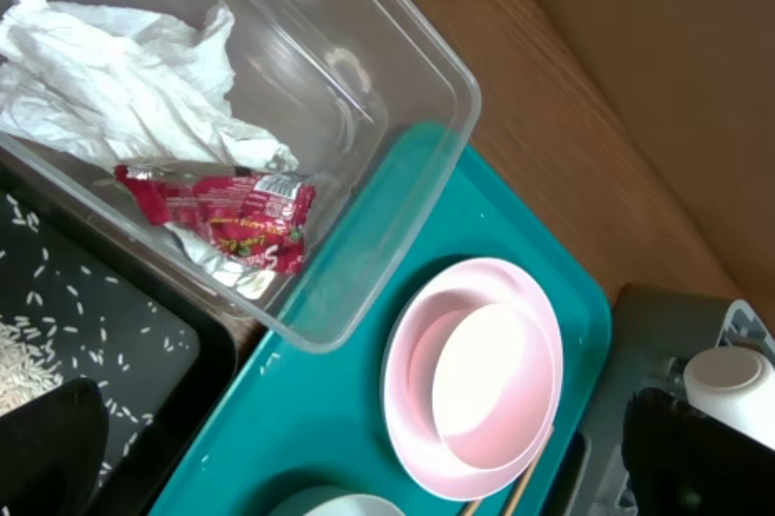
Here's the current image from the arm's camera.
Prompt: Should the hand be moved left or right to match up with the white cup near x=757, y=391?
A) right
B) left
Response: A) right

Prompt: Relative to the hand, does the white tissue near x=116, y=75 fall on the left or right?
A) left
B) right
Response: A) left

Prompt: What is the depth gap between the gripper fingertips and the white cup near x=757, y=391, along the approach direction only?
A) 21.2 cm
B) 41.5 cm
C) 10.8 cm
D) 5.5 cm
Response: A) 21.2 cm

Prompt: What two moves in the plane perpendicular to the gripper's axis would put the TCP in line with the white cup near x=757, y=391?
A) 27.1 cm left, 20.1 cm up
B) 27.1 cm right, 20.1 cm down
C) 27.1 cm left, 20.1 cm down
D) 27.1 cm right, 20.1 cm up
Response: B) 27.1 cm right, 20.1 cm down

